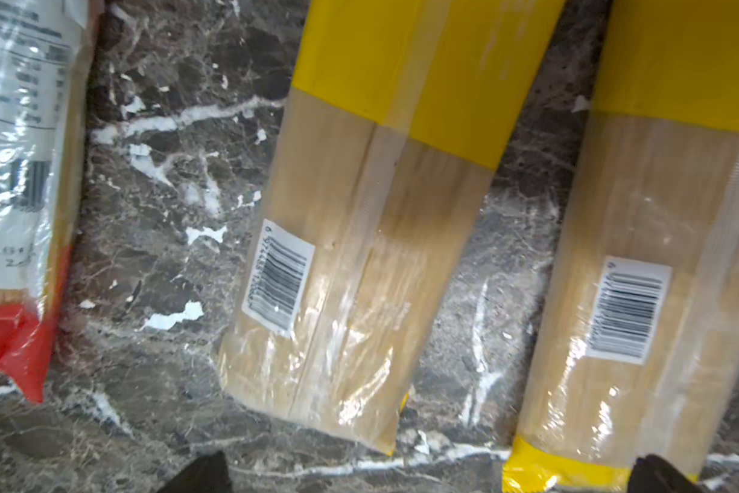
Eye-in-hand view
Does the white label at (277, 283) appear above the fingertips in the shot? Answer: yes
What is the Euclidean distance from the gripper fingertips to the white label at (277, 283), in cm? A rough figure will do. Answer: 9
